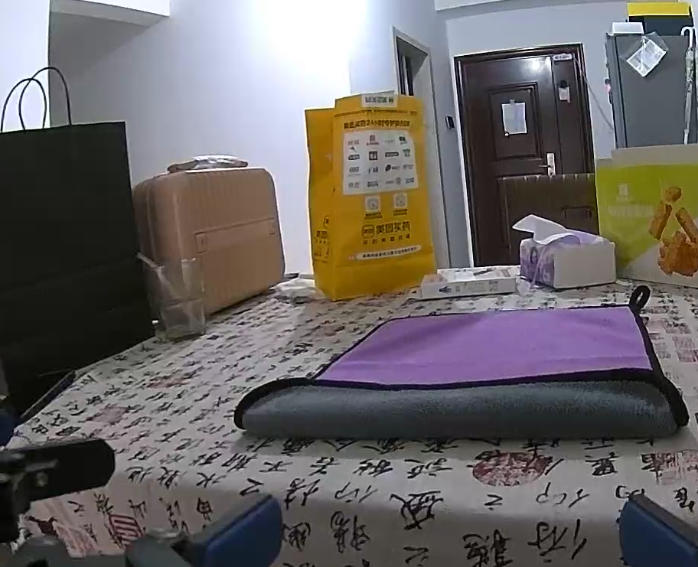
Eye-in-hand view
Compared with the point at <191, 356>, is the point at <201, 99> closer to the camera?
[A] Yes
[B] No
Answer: [B] No
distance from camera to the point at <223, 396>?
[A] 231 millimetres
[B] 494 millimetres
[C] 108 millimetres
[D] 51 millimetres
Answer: [B] 494 millimetres
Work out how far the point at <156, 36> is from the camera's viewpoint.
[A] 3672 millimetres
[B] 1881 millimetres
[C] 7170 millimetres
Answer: [A] 3672 millimetres
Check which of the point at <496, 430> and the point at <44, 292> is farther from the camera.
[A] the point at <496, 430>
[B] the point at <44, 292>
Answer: [B] the point at <44, 292>
